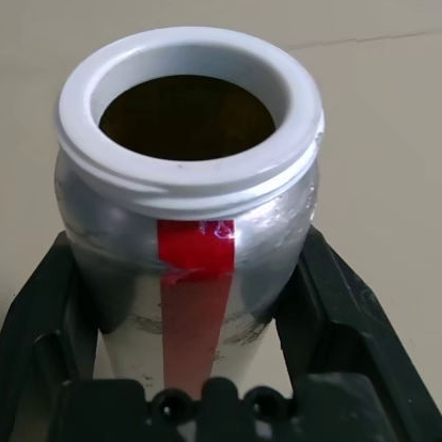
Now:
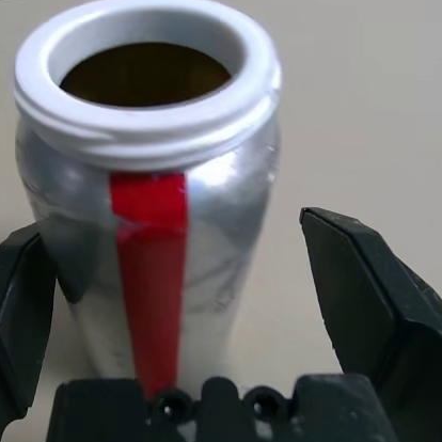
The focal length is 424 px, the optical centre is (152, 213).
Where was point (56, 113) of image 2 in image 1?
moved
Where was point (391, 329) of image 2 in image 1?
on the gripper
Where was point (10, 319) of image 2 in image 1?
on the gripper
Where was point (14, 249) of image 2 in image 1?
on the gripper
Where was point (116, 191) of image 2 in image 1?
moved
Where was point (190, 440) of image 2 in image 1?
on the gripper
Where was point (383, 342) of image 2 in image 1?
on the gripper
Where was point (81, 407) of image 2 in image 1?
on the gripper
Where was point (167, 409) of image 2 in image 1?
on the gripper
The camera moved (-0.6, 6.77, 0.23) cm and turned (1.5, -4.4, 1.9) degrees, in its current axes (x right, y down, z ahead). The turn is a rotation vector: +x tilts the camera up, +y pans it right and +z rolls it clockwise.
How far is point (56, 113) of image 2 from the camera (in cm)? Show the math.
In image 1: it moved, so can't triangulate
Estimated depth ≈ 6.7 cm
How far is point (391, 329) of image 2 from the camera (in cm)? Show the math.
In image 1: it moves with the camera, so can't triangulate
Estimated depth ≈ 7.8 cm
